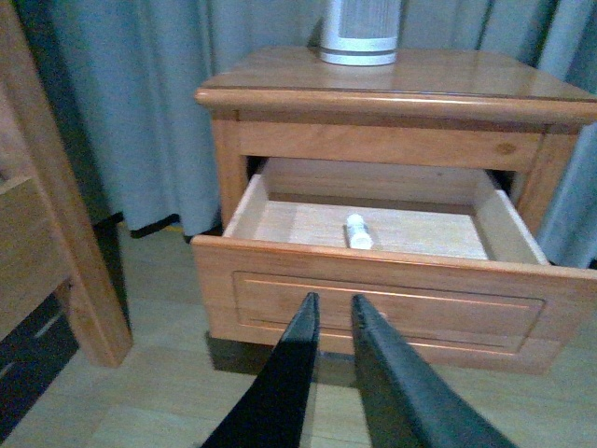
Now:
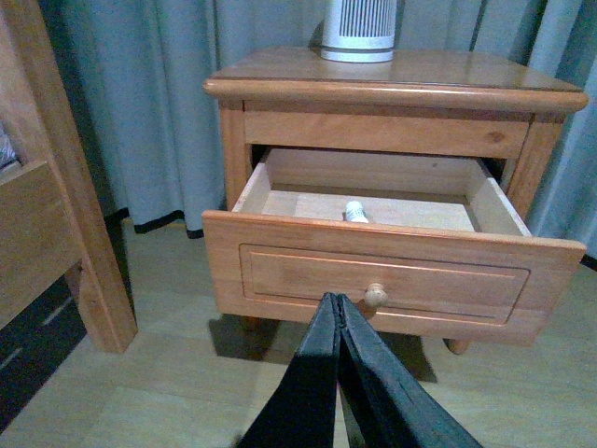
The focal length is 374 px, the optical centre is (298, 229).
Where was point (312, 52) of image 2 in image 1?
[311, 53]
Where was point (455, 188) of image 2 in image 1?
[462, 197]
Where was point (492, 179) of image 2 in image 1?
[501, 192]
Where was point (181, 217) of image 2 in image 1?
[178, 221]
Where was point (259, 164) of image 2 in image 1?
[255, 176]
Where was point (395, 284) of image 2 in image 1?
[400, 312]
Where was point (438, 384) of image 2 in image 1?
hidden
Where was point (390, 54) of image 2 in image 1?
[392, 56]
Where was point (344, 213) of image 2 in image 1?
[345, 226]
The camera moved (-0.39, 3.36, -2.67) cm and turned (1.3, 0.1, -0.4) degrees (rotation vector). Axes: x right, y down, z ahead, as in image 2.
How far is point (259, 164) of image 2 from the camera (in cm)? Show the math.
Same point in image 1: (255, 176)
Lens distortion: small
Corrected for the turn = (255, 176) rotated by (-1.3, -0.1, 0.4) degrees = (255, 184)
Shift in y = 184 - 164 = 20 px
Pixels from centre = 184 - 229 = -45 px
Depth = (focal length · move down - pixels from centre · move ahead) / shift = (374 · 3.36 - (-45) · (-2.67)) / 20 = (1256.64 - 120.15) / 20 = 1136.49 / 20 = 56.8 cm
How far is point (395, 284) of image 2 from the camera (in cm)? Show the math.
Same point in image 1: (400, 312)
Lens distortion: small
Corrected for the turn = (400, 312) rotated by (-1.3, -0.1, 0.4) degrees = (399, 322)
Shift in y = 322 - 284 = 38 px
Pixels from centre = 322 - 229 = 93 px
Depth = (focal length · move down - pixels from centre · move ahead) / shift = (374 · 3.36 - 93 · (-2.67)) / 38 = (1256.64 - (-248.31)) / 38 = 1504.95 / 38 = 39.6 cm
